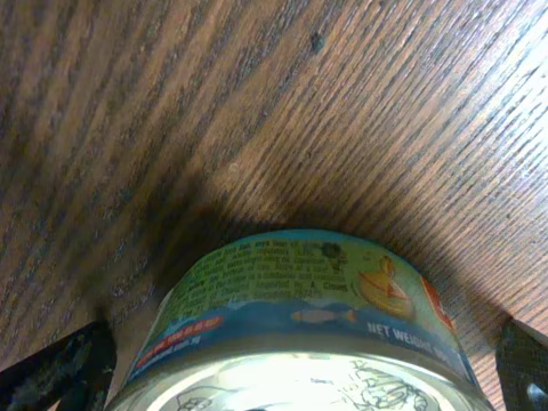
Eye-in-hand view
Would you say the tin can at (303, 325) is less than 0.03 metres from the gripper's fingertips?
no
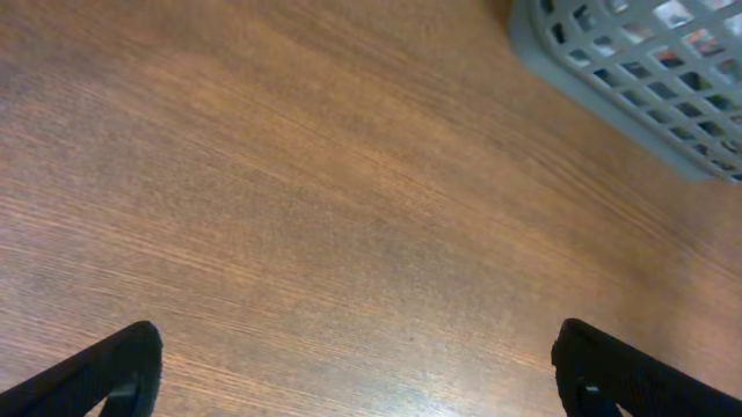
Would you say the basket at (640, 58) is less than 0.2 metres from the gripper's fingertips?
no
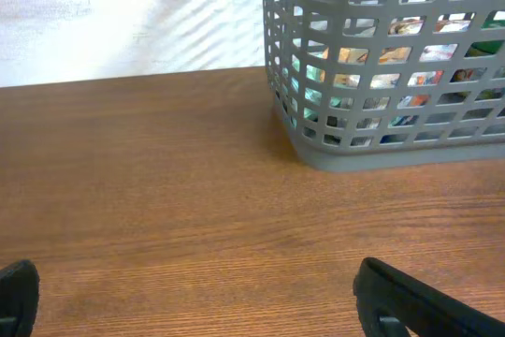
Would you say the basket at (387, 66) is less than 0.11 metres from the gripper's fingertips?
no
